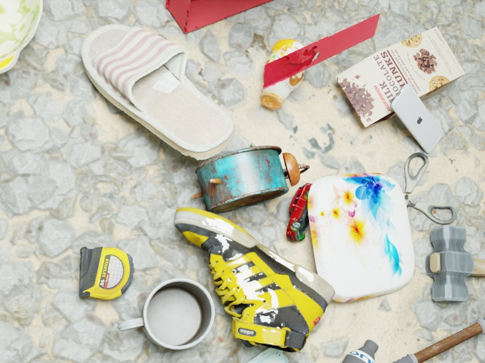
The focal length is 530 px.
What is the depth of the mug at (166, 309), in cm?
65.8
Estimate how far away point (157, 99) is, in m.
0.68
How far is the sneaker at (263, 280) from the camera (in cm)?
68.9
